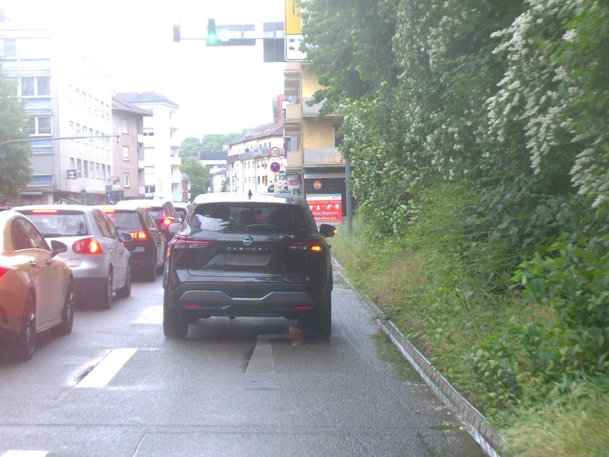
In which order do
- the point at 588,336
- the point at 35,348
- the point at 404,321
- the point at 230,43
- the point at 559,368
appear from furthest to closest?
the point at 230,43 > the point at 404,321 > the point at 35,348 > the point at 559,368 > the point at 588,336

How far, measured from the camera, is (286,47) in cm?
5053

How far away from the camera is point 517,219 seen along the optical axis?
12013 millimetres

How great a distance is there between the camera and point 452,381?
37.4ft

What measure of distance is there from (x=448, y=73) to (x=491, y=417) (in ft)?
11.4

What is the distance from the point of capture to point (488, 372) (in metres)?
9.62

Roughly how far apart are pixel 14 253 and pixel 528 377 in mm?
5857

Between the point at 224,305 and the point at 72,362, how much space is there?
5.60ft

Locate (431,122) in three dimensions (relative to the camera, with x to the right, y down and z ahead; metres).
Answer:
(1.23, -1.02, 14.12)

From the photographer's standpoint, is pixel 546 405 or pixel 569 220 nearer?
pixel 546 405

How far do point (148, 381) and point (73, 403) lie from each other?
1.27 m

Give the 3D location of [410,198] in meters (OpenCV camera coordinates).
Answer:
(1.81, -0.50, 24.91)

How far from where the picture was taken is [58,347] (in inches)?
585

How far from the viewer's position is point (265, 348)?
14829 mm

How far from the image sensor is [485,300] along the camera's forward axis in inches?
464

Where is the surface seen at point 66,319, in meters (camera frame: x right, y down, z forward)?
(-2.53, 0.96, 15.46)

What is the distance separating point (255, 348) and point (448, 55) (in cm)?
373

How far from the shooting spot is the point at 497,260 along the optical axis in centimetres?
1260

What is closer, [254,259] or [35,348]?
[35,348]

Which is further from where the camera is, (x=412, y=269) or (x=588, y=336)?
(x=412, y=269)

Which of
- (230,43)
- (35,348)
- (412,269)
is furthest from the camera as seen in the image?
(230,43)

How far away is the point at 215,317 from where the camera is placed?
14956 millimetres

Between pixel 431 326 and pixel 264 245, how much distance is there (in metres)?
1.91
